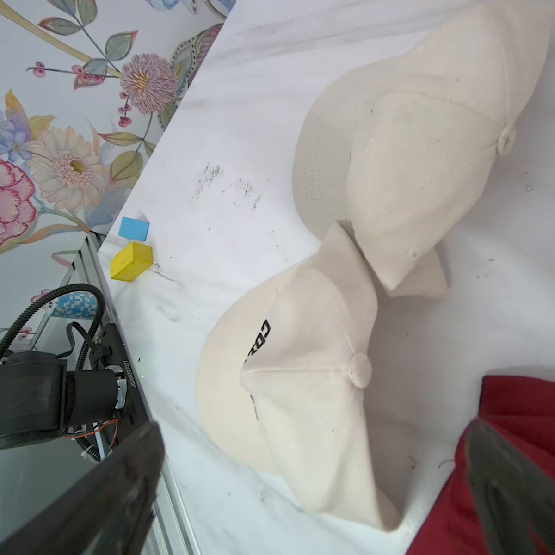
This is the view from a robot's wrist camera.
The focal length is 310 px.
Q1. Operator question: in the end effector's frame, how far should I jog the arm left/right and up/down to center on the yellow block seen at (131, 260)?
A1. left: 26.1 cm, down: 10.1 cm

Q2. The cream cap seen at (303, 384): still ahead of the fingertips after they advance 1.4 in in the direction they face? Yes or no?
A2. yes

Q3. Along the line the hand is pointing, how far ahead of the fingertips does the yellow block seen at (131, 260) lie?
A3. 33.0 cm

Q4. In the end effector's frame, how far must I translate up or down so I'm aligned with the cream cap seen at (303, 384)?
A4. down: 3.1 cm

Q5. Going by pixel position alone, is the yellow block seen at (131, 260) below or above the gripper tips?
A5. above

